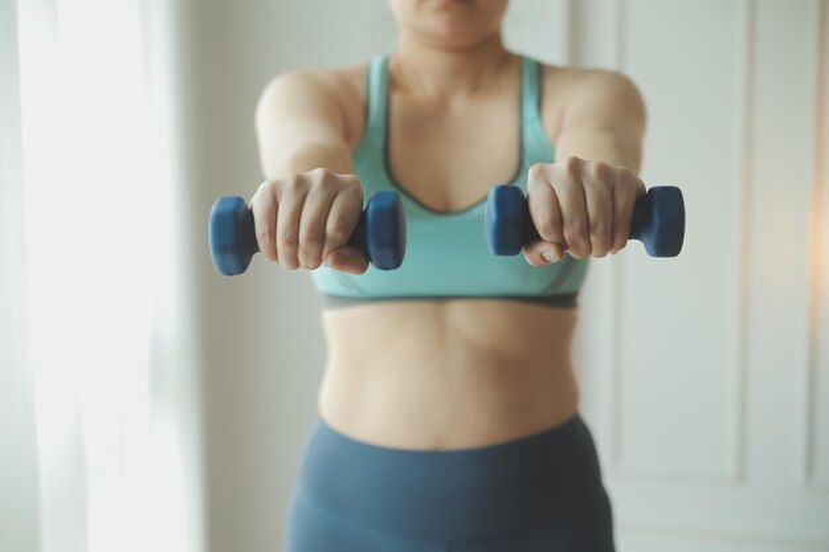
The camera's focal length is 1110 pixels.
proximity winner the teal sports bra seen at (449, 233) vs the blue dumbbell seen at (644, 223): blue dumbbell
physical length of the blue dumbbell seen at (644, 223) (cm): 17.3
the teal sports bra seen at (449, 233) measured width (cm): 32.0
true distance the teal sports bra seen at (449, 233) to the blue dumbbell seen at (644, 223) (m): 0.362
